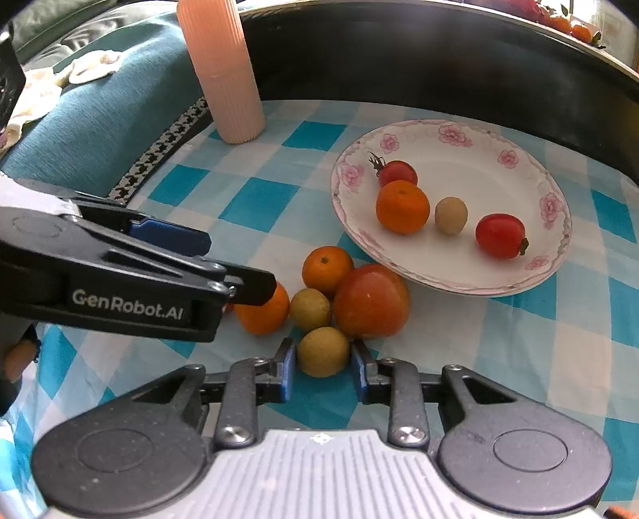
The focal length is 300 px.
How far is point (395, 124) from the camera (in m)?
0.234
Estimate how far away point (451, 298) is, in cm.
17.8
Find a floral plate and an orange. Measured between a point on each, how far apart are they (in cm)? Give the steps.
Floral plate: pixel (473, 165), depth: about 22.5 cm
Orange: pixel (402, 209), depth: about 18.2 cm
Offset across the image: about 10.0 cm
Depth offset = 22.5 - 18.2 = 4.3 cm
Distance = sqrt(offset across the image^2 + depth offset^2) = sqrt(10.0^2 + 4.3^2) = 10.9 cm
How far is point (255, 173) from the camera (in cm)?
27.4
